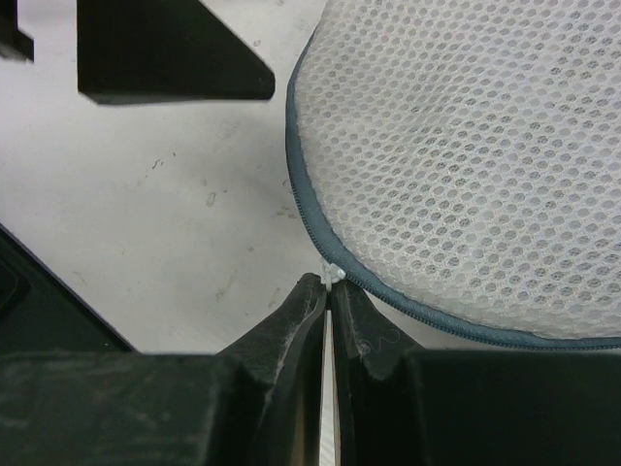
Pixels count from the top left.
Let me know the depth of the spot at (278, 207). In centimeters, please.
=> 28.9 centimetres
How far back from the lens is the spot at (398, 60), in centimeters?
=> 15.6 centimetres
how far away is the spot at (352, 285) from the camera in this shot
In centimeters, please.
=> 12.7 centimetres
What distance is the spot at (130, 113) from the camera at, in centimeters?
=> 36.4 centimetres
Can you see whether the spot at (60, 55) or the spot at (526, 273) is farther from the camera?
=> the spot at (60, 55)
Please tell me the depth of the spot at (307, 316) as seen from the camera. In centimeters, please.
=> 10.4 centimetres
